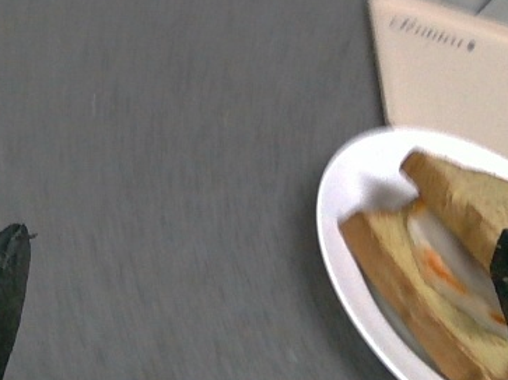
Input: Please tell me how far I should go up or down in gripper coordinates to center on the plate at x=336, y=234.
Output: 150 mm down
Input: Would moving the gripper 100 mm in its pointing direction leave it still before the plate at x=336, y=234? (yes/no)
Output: Yes
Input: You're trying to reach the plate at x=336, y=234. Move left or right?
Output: Right
